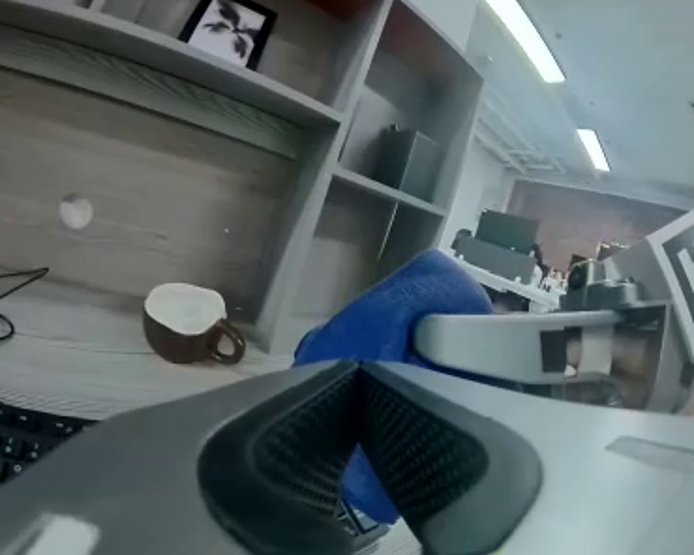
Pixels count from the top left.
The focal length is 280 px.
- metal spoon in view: false
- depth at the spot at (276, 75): 37.2 cm
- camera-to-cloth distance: 15.9 cm
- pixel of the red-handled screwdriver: no red-handled screwdriver in view
